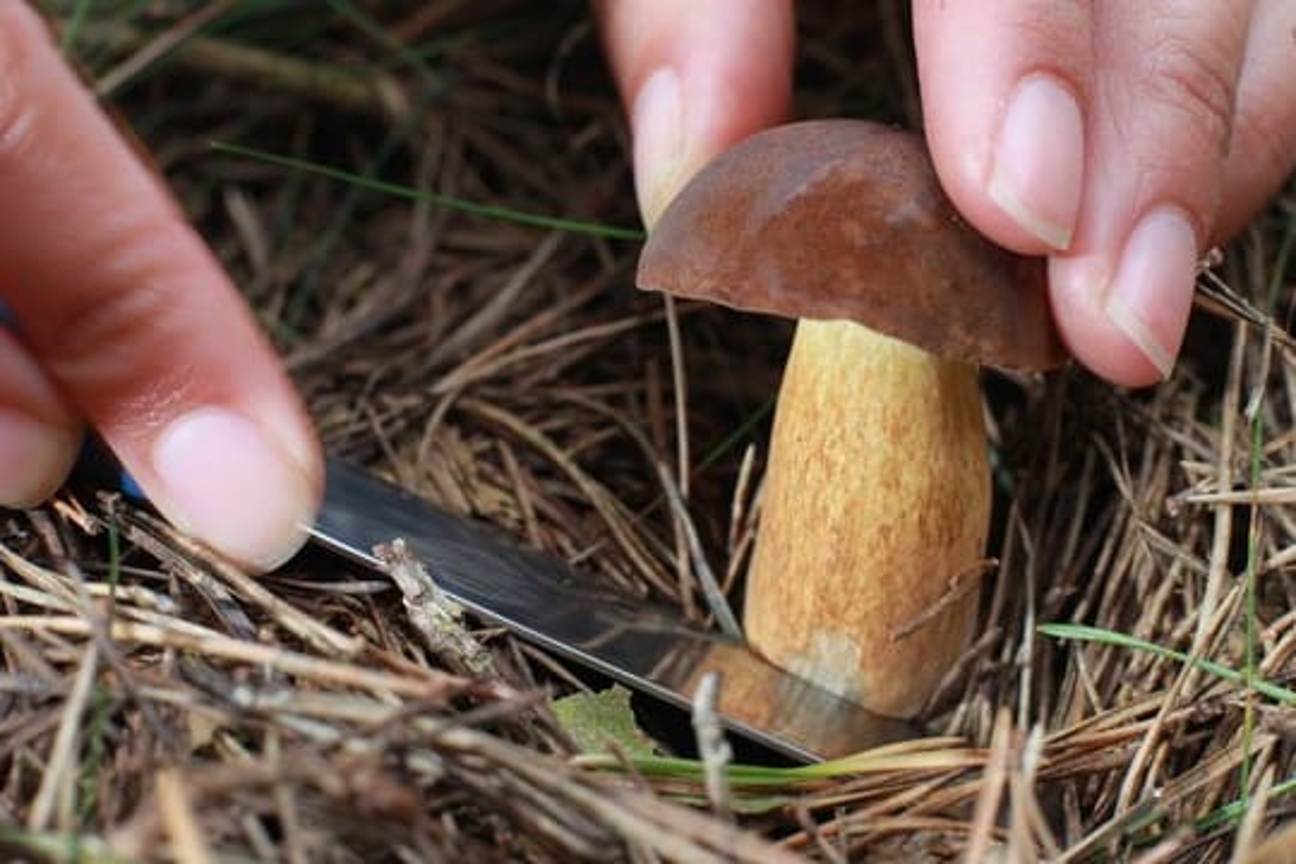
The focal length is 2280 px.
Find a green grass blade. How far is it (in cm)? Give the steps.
Location: (438, 200)
Endpoints: (217, 147), (639, 238)
Size in the image = sqrt((639 - 217)^2 + (238 - 147)^2) = 432 px
Real size ≈ 4.9 cm
Distance from the camera = focal length * real size / size in the image = 2280 * 4.9 / 432 = 25.9 cm
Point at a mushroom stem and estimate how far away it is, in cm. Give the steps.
Location: (870, 517)
Endpoints: (865, 704), (879, 334)
Size in the image = sqrt((879 - 865)^2 + (704 - 334)^2) = 370 px
Real size ≈ 3.9 cm
Distance from the camera = focal length * real size / size in the image = 2280 * 3.9 / 370 = 24.0 cm
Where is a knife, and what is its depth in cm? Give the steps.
Location: (579, 613)
Endpoints: (97, 440), (918, 735)
Size in the image = sqrt((918 - 97)^2 + (735 - 440)^2) = 872 px
Real size ≈ 8.9 cm
Distance from the camera = focal length * real size / size in the image = 2280 * 8.9 / 872 = 23.3 cm
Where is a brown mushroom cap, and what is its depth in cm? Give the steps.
Location: (853, 246)
Endpoints: (680, 193), (1045, 303)
Size in the image = sqrt((1045 - 680)^2 + (303 - 193)^2) = 381 px
Real size ≈ 3.6 cm
Distance from the camera = focal length * real size / size in the image = 2280 * 3.6 / 381 = 21.5 cm
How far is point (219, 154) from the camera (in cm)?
33.3
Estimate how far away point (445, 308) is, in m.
0.300
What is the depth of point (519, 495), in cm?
26.1
